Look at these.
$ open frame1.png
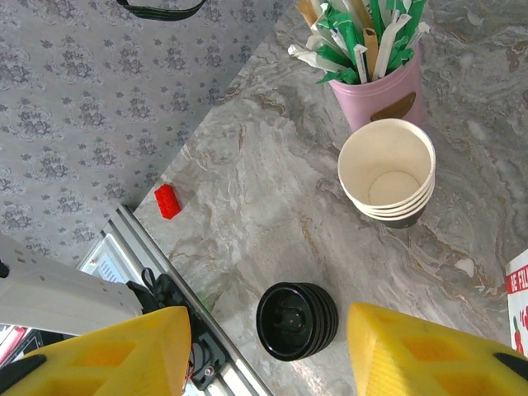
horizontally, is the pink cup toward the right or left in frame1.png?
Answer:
right
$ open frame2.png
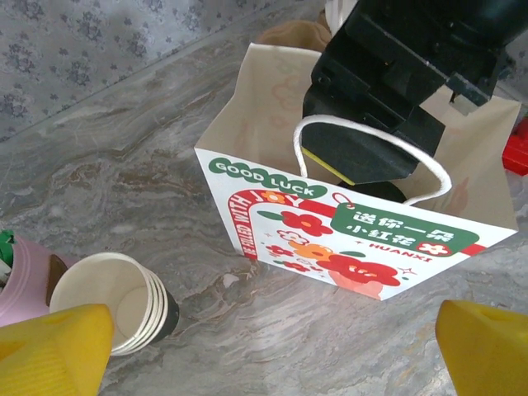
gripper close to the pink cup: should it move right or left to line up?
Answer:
left
